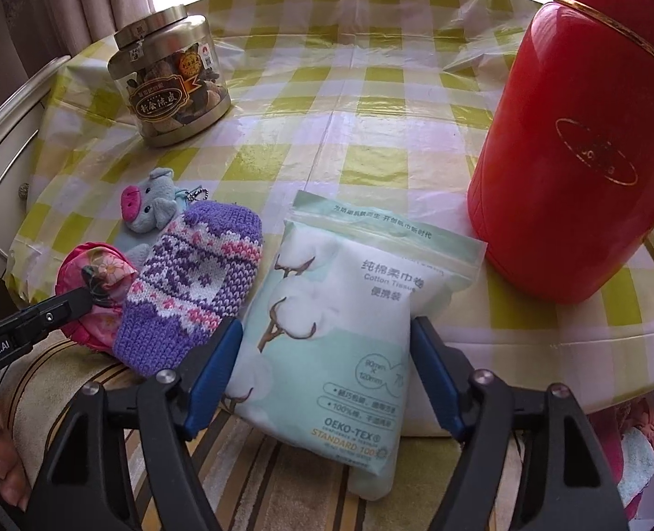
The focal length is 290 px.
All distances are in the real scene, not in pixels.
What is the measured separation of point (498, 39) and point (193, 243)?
51.8 centimetres

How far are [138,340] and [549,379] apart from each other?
25.3 cm

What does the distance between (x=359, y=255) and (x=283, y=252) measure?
3.6 centimetres

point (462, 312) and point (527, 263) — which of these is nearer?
point (527, 263)

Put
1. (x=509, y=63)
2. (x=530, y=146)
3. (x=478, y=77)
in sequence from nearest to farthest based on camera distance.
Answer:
(x=530, y=146), (x=509, y=63), (x=478, y=77)

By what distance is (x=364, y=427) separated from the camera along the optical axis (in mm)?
89

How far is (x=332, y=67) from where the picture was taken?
368 mm

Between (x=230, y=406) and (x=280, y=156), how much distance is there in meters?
0.223

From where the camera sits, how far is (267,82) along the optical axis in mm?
363

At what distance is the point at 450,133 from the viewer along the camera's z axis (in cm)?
25.4

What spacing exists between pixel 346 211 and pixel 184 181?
0.648ft

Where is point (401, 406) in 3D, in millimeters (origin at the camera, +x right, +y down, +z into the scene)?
(27, 52, 94)

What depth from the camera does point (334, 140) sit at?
0.856 feet

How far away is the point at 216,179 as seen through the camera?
0.822 ft

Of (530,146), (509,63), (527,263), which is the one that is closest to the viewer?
(530,146)

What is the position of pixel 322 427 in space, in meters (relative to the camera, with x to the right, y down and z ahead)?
(-0.002, 0.059, 0.092)

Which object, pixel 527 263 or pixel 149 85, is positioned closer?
pixel 527 263

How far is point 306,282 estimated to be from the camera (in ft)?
0.403

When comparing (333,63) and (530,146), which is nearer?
(530,146)

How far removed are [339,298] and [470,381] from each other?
6.1 cm

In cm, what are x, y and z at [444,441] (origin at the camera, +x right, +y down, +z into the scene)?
(6.5, 10.0, 12.9)

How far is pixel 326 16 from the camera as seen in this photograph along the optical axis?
0.367 m

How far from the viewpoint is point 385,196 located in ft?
0.708
